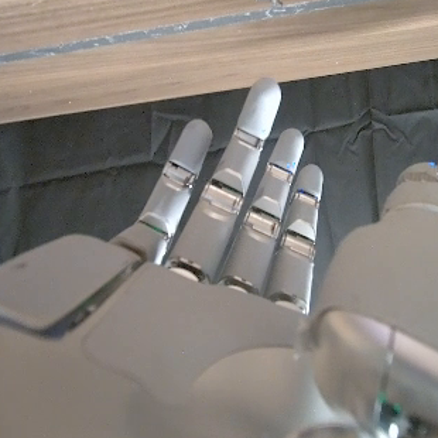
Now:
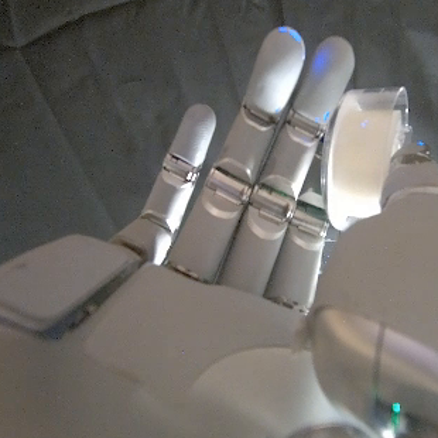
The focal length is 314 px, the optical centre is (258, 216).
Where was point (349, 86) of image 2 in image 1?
hidden
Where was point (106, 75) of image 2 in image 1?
hidden
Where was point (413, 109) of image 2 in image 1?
out of view
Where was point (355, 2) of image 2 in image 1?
out of view
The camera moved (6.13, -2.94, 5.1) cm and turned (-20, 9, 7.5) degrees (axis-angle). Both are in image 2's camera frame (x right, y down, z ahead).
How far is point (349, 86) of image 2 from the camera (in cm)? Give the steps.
Match in image 1: hidden, so can't triangulate
Depth by eye ≈ 54.0 cm
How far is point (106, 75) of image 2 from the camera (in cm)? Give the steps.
Match in image 1: hidden, so can't triangulate
Depth by eye ≈ 48.6 cm
